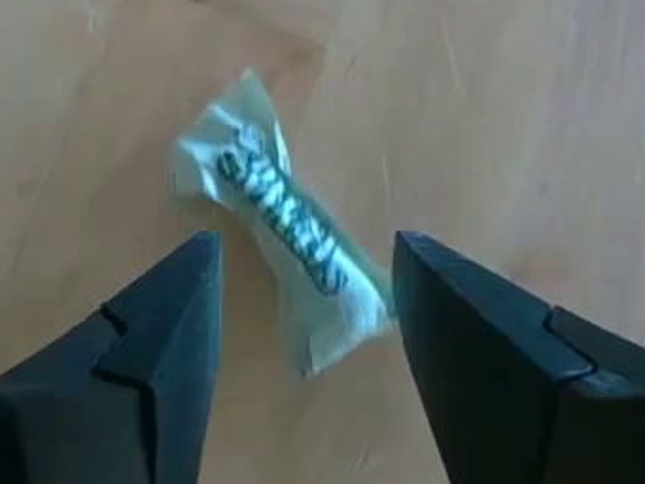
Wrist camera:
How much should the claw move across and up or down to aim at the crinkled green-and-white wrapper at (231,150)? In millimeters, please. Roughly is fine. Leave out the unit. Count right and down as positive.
(-16, -17)
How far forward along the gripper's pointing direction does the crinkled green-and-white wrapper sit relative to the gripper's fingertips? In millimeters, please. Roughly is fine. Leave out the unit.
13
